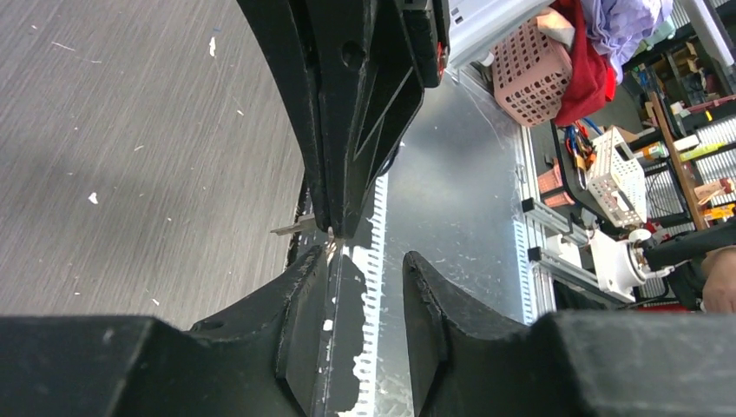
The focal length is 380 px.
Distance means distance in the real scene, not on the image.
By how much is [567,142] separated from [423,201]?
0.805 metres

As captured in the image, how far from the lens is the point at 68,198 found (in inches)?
12.42

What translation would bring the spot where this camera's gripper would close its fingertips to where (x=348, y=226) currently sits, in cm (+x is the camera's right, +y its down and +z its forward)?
(-0.6, -1.1, 1.6)

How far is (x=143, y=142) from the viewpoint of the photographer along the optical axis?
368 millimetres

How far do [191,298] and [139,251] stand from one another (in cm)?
6.3

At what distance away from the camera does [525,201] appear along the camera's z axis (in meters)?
0.810

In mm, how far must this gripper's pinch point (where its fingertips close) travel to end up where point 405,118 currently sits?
71

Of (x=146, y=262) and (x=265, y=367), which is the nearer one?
(x=265, y=367)

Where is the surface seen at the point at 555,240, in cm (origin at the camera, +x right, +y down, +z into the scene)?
(42.8, 6.6, 84.9)

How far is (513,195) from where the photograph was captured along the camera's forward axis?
0.803 metres

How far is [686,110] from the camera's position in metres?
3.154

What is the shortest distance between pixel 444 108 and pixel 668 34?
14.340 ft

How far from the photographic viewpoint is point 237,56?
0.473 metres

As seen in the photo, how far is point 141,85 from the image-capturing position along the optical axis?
0.385m

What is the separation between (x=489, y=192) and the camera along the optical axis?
748mm

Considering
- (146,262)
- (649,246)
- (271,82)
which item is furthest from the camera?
(649,246)

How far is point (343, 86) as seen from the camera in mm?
131

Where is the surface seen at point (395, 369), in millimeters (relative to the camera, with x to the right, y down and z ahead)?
(34, 197, 465)

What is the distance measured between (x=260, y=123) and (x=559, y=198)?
0.883 m

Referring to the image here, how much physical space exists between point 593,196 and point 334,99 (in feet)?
4.141

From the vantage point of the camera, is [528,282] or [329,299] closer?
[329,299]

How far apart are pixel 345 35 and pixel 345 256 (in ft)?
1.222

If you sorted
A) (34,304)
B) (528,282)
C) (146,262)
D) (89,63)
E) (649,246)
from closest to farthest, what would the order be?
1. (34,304)
2. (146,262)
3. (89,63)
4. (528,282)
5. (649,246)

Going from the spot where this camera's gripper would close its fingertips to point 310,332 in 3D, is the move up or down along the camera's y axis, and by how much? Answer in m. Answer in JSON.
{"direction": "down", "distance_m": 0.017}

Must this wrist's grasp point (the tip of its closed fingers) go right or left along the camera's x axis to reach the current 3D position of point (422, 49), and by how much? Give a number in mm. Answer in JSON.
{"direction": "right", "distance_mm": 24}

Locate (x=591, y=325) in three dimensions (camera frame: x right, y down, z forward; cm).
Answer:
(2.1, 1.1, 3.4)

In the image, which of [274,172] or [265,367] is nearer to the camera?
[265,367]
